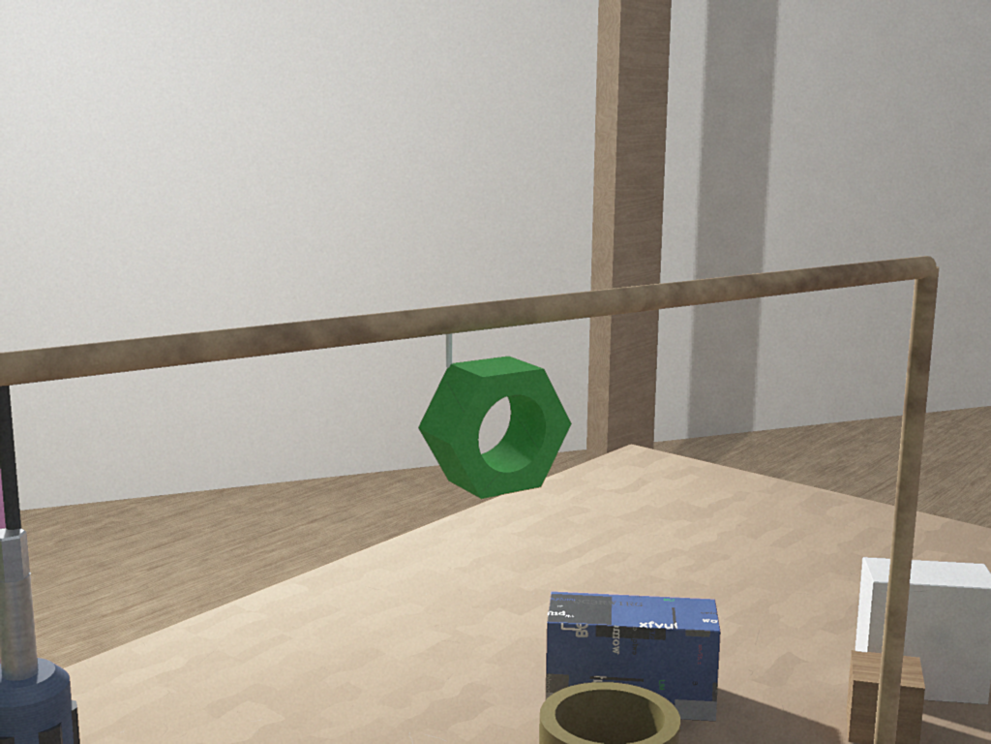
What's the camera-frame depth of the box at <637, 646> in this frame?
Around 96.4 centimetres.

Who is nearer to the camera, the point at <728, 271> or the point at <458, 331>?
The point at <458, 331> is closest.

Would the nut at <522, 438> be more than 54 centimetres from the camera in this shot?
No.

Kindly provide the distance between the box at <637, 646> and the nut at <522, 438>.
66.0 centimetres or so.

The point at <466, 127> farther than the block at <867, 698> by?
Around 246.6 centimetres deeper.

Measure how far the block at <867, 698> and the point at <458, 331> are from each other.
About 71.3 centimetres apart.

